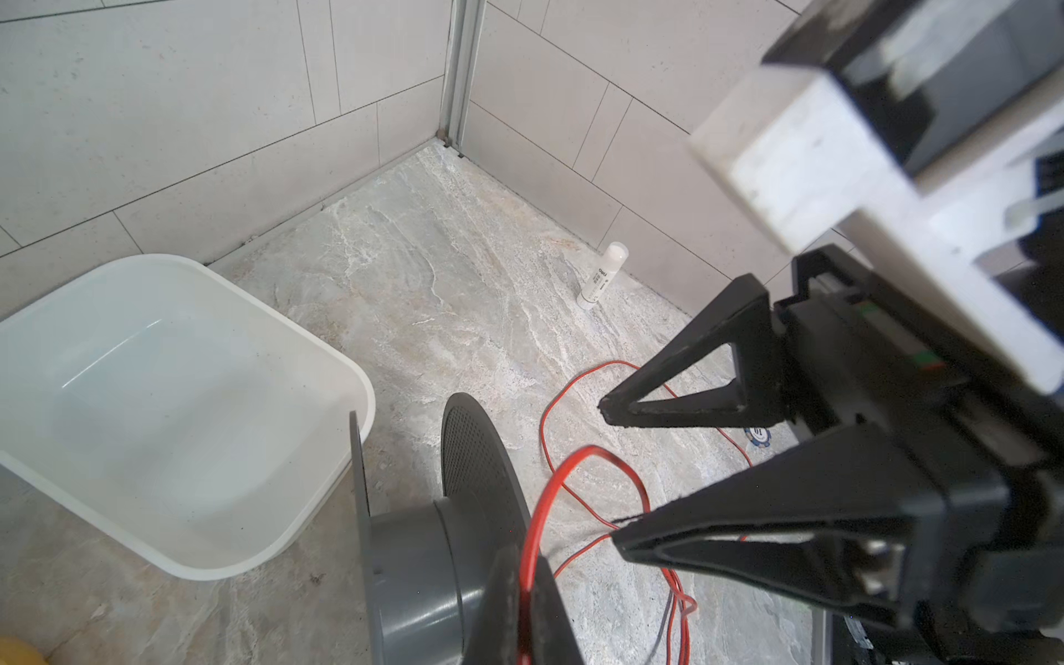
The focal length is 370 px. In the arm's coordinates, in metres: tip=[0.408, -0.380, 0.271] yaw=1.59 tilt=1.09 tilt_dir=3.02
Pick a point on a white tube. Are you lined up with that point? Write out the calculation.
White tube: pixel (600, 276)
Spot straight below the gripper: (448, 601)
Error right in the image ≈ 0.170 m
Error up in the image ≈ 0.326 m
Image right, in the arm's axes = (cos(yaw), sin(yaw)) = (cos(1.59), sin(1.59)) = (-0.019, 1.000)
Image up, in the arm's axes = (-sin(yaw), cos(yaw)) = (-1.000, -0.019)
Move = error right × image right + error up × image up = 0.170 × (-0.019, 1.000) + 0.326 × (-1.000, -0.019) = (-0.329, 0.164) m
Target = tip + move = (0.408, -0.380) + (-0.329, 0.164) = (0.079, -0.216) m
Distance to move = √((-0.329)² + 0.164²) = 0.368 m
Lined up (within 0.02 m)? 0.368 ≥ 0.02, so no
